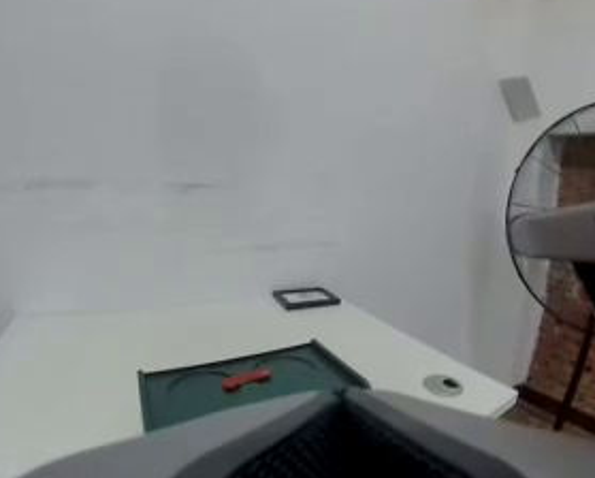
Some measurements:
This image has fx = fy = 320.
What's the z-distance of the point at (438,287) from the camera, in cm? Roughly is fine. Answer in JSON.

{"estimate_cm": 117}

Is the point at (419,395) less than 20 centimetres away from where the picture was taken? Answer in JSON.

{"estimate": false}

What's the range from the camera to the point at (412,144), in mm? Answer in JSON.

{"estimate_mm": 992}

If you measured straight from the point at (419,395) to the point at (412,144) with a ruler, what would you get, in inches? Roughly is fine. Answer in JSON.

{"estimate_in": 32}

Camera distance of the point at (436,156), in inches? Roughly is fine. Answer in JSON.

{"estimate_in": 41}

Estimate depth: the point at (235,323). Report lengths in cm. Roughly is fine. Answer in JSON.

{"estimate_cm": 67}

